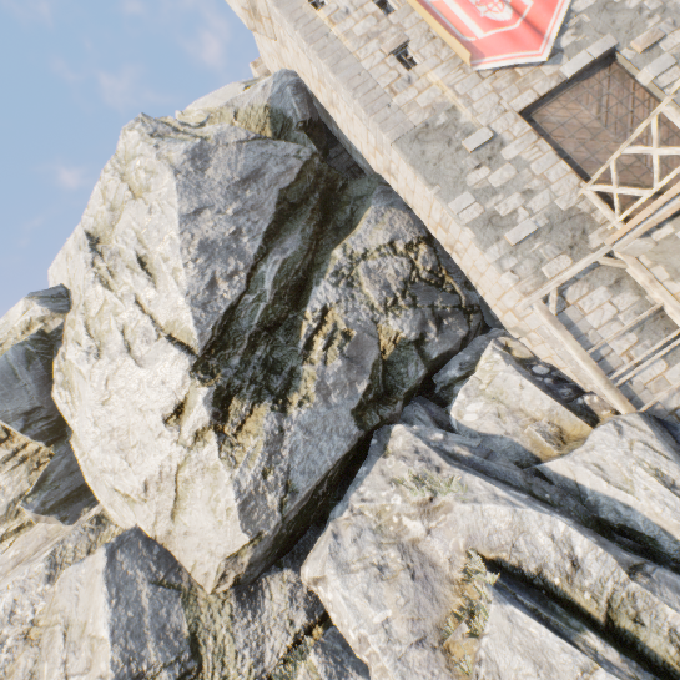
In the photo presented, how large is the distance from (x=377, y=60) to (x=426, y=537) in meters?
12.1

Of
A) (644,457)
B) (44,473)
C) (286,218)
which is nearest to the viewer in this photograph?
(644,457)

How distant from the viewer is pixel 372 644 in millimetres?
6944

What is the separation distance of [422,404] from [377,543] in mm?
3780

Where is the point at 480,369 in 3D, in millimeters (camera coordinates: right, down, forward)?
(3681, 778, 10554)

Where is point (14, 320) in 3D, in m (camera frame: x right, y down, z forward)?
(-12.13, -0.75, 14.56)

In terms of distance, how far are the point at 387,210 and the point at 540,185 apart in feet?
13.4

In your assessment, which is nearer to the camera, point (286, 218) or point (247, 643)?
point (247, 643)

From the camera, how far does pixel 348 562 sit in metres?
7.97

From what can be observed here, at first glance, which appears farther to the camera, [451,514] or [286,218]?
[286,218]

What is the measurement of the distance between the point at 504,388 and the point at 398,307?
3342 millimetres

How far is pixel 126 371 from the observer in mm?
10326

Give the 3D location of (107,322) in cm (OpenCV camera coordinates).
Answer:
(-680, -52, 1151)

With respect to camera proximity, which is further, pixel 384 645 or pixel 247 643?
pixel 247 643

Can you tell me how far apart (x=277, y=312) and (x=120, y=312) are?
15.4 ft

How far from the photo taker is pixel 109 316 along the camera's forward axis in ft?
37.9

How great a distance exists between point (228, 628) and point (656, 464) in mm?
9091

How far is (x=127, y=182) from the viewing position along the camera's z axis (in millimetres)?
13001

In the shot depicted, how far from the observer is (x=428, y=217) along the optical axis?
11396 mm

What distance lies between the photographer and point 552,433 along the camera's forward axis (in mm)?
8817

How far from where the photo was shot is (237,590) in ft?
29.6

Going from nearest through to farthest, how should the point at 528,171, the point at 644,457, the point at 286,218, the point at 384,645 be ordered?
the point at 384,645 → the point at 644,457 → the point at 528,171 → the point at 286,218

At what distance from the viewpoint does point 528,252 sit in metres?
9.69
